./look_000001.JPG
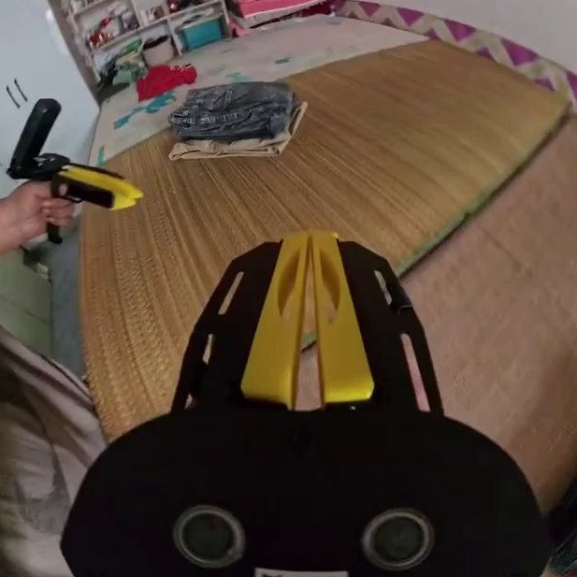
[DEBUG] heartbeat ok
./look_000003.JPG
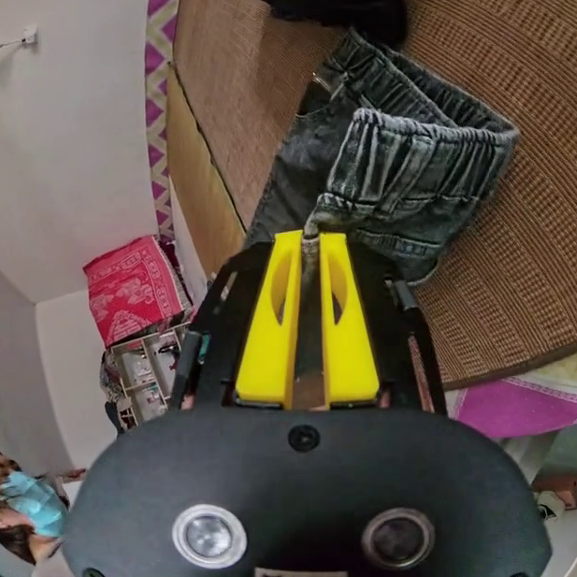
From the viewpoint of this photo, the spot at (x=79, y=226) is 2.12m away.
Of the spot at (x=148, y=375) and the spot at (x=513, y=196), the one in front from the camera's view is the spot at (x=513, y=196).
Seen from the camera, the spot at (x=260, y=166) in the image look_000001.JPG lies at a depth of 0.68m.
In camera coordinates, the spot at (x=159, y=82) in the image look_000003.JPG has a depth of 1.32m.
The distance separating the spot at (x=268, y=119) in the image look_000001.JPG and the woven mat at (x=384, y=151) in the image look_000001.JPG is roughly 0.37m.
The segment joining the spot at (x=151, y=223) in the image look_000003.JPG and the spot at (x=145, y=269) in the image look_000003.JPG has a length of 0.50m.
